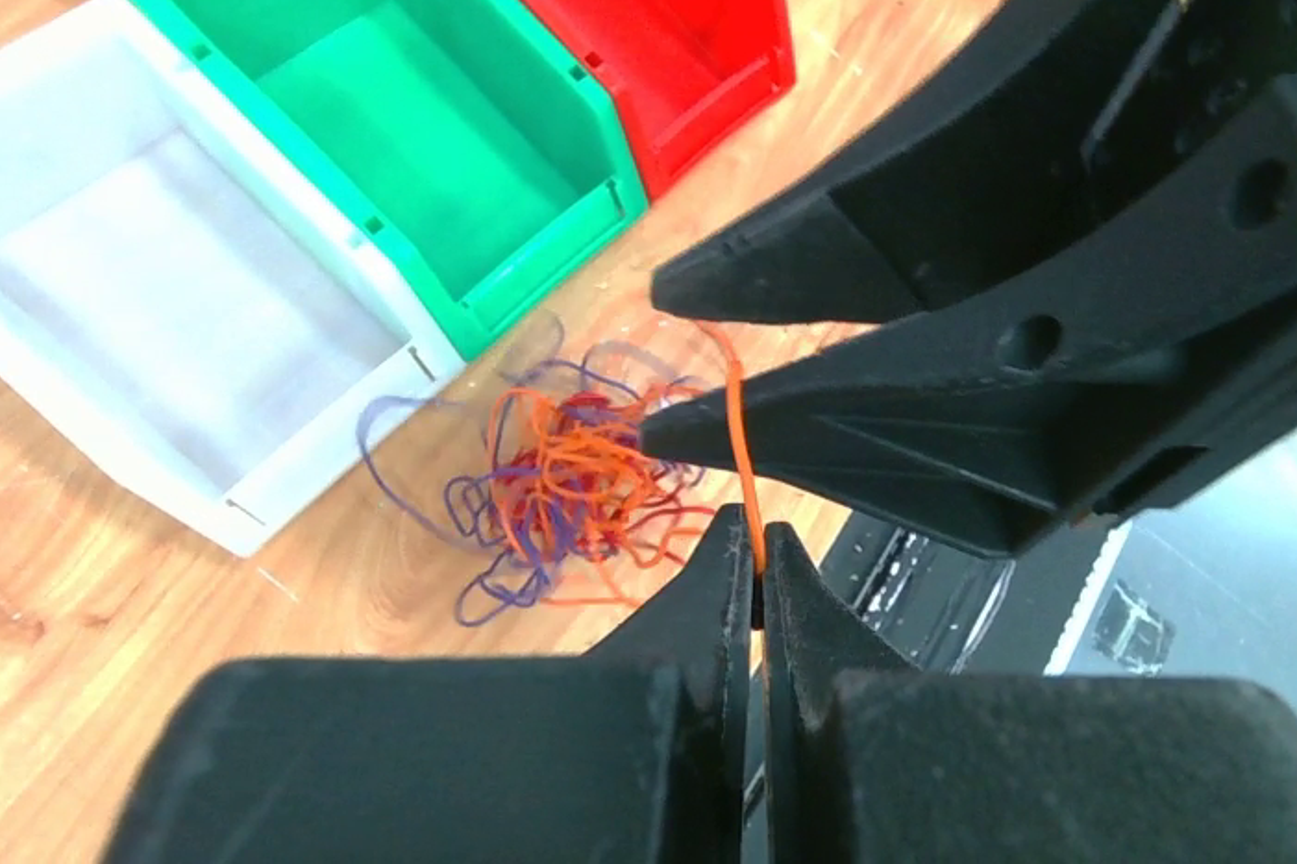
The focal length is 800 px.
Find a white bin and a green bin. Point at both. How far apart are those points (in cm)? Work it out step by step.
White bin: pixel (195, 317), depth: about 35.4 cm
Green bin: pixel (402, 76), depth: about 40.1 cm
Offset in the image plane: about 14.7 cm
Depth offset = 40.1 - 35.4 = 4.7 cm
Distance = sqrt(offset in the image plane^2 + depth offset^2) = sqrt(14.7^2 + 4.7^2) = 15.4 cm
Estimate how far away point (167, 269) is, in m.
0.353
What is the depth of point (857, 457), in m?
0.153
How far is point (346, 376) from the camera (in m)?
0.372
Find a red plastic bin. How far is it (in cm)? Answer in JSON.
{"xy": [679, 39], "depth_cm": 45.7}
